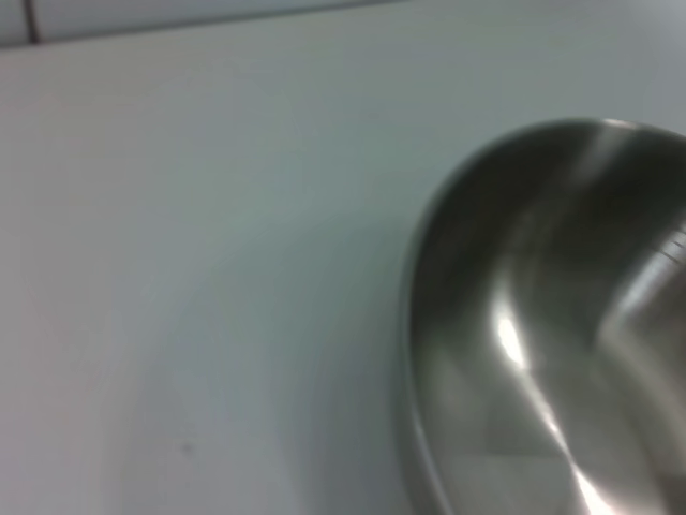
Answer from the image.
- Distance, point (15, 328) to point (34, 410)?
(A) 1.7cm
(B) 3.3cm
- (B) 3.3cm
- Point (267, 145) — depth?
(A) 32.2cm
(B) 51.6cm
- (A) 32.2cm
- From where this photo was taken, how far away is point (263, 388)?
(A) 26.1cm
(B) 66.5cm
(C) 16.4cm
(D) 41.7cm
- (A) 26.1cm
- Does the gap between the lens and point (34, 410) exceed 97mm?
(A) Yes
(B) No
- (A) Yes
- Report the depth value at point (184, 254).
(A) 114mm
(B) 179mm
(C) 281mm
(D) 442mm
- (C) 281mm
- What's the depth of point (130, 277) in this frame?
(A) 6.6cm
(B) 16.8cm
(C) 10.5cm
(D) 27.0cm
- (D) 27.0cm
